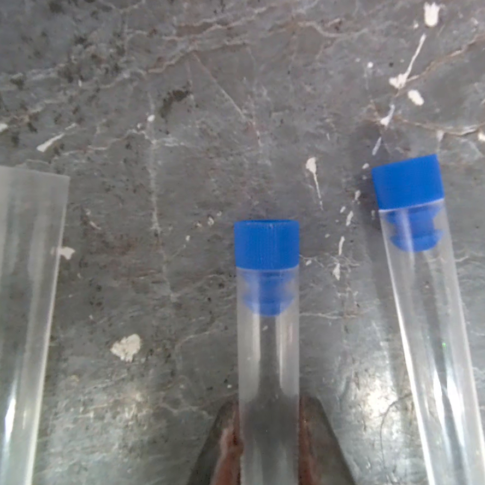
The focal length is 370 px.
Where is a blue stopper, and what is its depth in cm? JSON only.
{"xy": [407, 182], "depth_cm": 8.3}
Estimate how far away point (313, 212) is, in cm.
9.6
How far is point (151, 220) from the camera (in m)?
0.095
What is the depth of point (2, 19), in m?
0.091
